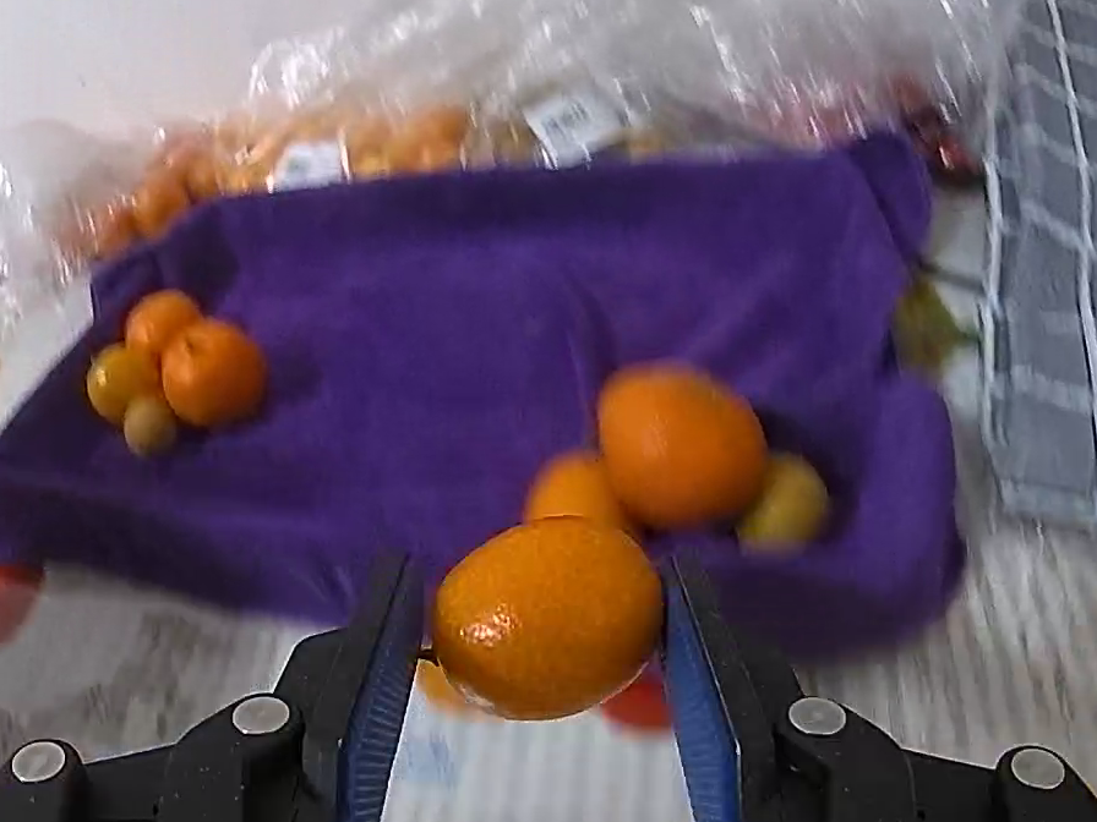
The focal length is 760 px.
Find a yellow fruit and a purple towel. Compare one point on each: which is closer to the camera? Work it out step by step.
Yellow fruit: pixel (547, 617), depth ≈ 10.1 cm
Purple towel: pixel (446, 324), depth ≈ 30.4 cm
Comparison: 10.1 < 30.4
Closer: yellow fruit
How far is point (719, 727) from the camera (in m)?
0.078
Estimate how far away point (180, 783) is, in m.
0.064
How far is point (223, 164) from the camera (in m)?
0.448
